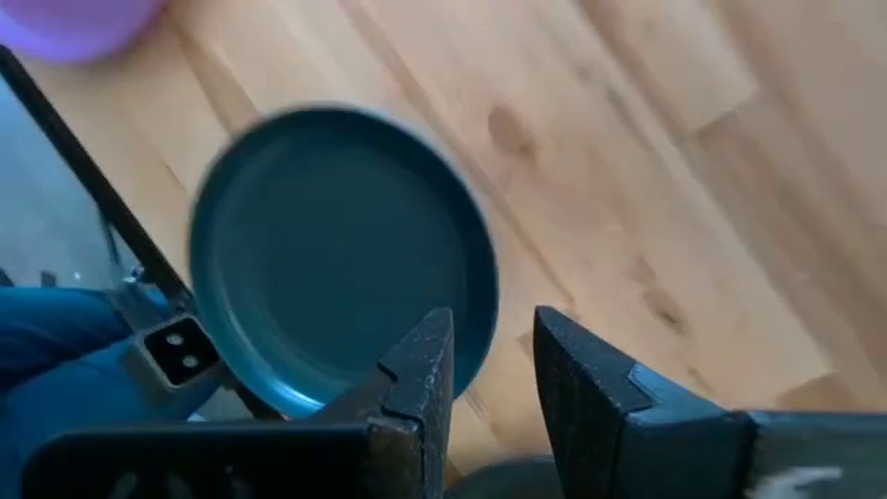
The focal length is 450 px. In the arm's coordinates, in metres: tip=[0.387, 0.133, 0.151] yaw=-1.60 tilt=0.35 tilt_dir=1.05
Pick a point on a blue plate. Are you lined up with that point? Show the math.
Blue plate: pixel (340, 237)
Spot straight below the gripper: (556, 232)
Gap right in the picture ~ -0.130 m
Gap up in the picture ~ -0.008 m
Picture right, in the arm's axes = (cos(yaw), sin(yaw)) = (cos(-1.60), sin(-1.60)) = (-0.029, -1.000)
Picture up, in the arm's axes = (-sin(yaw), cos(yaw)) = (1.000, -0.029)
Move = gap right * picture right + gap up * picture up = -0.130 * (-0.029, -1.000) + (-0.008) * (1.000, -0.029) = (-0.004, 0.130) m
Goal = tip + move = (0.387, 0.133) + (-0.004, 0.130) = (0.383, 0.263) m
Distance to move = sqrt((-0.004)**2 + 0.130**2) = 0.130 m
Lined up (within 0.02 m)? 0.130 >= 0.02, so no
